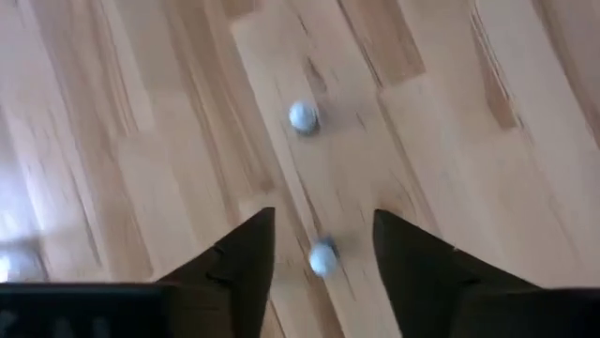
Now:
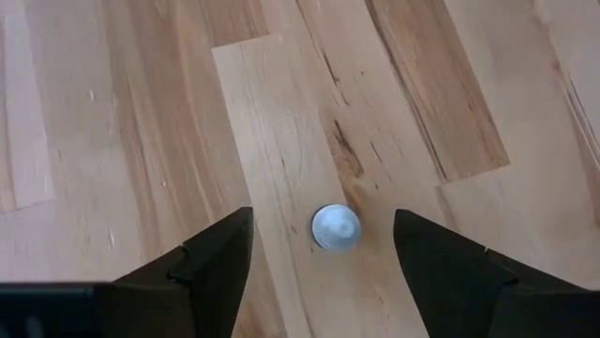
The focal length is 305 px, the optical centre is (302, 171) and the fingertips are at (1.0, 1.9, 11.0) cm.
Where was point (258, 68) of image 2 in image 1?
[258, 32]
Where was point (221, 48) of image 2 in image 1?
[235, 24]
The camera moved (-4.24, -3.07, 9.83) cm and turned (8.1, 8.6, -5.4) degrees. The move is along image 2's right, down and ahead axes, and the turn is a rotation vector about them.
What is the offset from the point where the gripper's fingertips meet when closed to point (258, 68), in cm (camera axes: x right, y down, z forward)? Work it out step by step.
Match in image 1: (258, 32)
Lens distortion: small
Without the rotation = (258, 32) rotated by (-8.1, -8.6, 5.4) degrees = (225, 73)
Parallax in x = 225 - 258 = -33 px
Pixels from centre = 225 - 302 = -77 px
Depth = (focal length × move right - pixels from centre × move ahead) / parallax = (305 × (-4.24) - (-77) × 9.83) / (-33) = (-1293.2 - (-756.91)) / (-33) = -536.29 / (-33) = 16.3 cm
Right of the camera = (x - centre x) × depth / focal length = (258 - 302) × 16.3 / 305 = -2.4 cm
Down from the camera = (y - centre y) × depth / focal length = (68 - 171) × 16.3 / 305 = -5.5 cm
Offset = (right, down, depth) - fingertips = (-2.4, -5.5, 16.3) - (1.0, 1.9, 11.0) = (-3.4, -7.4, 5.3) cm
Would the fingertips close on that exact spot? no
